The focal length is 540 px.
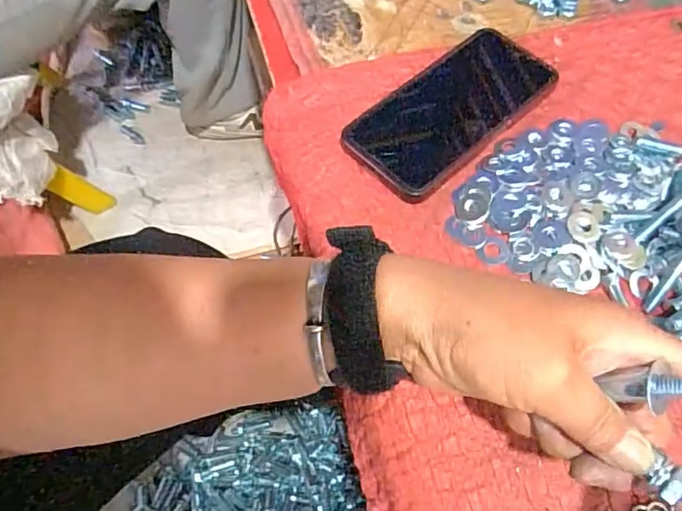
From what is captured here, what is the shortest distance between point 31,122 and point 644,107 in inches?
28.87

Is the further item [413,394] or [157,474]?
[157,474]

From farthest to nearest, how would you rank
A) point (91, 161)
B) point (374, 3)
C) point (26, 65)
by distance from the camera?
point (91, 161)
point (26, 65)
point (374, 3)

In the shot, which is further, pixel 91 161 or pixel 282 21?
pixel 91 161

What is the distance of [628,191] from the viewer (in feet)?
1.17

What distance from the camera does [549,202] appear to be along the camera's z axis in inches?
14.08

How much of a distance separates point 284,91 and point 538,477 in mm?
328

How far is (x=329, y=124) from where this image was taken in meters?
0.40

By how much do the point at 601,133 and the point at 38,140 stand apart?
700 mm

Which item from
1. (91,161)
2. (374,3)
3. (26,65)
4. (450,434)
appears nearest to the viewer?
(450,434)

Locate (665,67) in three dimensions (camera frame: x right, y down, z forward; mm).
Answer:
(266, -154, 421)

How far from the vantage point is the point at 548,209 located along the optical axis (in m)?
0.35

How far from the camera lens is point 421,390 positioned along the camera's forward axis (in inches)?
12.18

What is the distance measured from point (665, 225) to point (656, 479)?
0.640ft

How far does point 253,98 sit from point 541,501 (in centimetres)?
80.6

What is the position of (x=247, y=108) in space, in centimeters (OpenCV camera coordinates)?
(-15.5, -24.9, 93.7)

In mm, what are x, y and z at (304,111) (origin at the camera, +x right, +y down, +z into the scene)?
(-26, -108, 412)

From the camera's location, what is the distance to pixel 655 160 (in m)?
0.38

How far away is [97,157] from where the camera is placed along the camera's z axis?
984 millimetres

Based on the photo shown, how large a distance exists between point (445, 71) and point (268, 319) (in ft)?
0.88

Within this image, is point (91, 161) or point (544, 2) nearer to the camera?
point (544, 2)

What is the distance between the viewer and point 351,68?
0.43 m

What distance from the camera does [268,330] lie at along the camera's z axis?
9.09 inches
